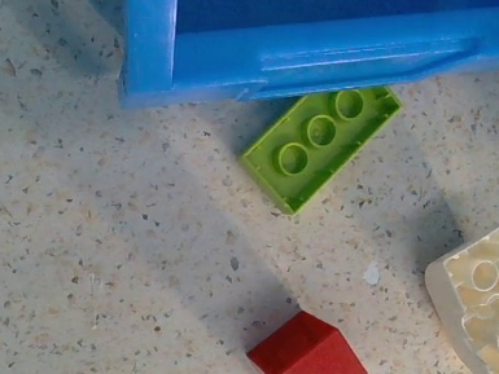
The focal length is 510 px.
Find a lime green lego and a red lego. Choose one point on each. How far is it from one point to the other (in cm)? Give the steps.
Lime green lego: pixel (319, 133), depth ≈ 20.0 cm
Red lego: pixel (309, 359), depth ≈ 18.7 cm
Difference across the image ≈ 8.7 cm
Depth difference = 20.0 - 18.7 = 1.3 cm
Straight-line distance = √(difference across the image² + depth difference²) = √(8.7² + 1.3²) = 8.8 cm
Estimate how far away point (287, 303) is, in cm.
21.6
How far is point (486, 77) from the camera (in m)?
0.22
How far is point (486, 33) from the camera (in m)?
0.16
